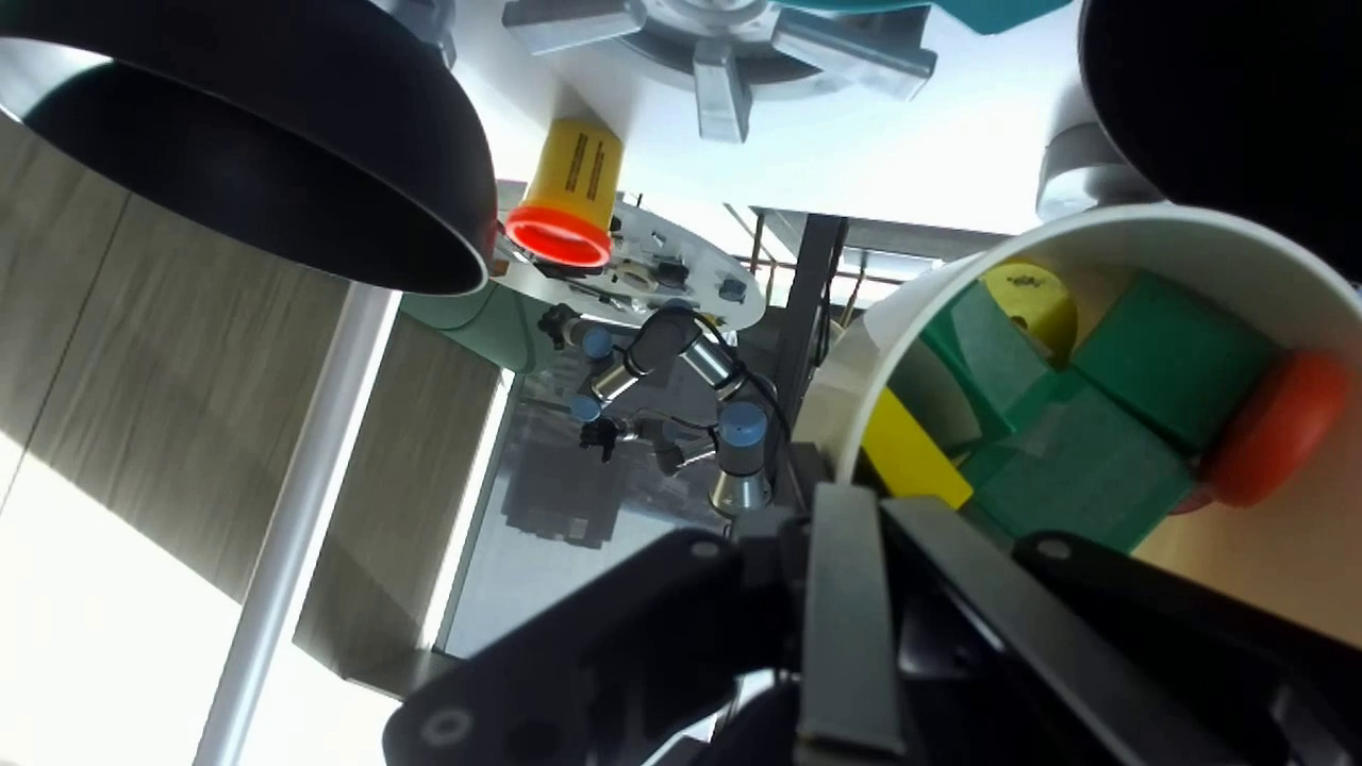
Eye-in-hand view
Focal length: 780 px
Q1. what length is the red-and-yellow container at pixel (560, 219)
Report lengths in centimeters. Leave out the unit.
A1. 7

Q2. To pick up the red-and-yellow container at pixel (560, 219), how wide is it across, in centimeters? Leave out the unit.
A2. 4

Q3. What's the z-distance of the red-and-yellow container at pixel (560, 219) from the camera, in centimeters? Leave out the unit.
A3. 36

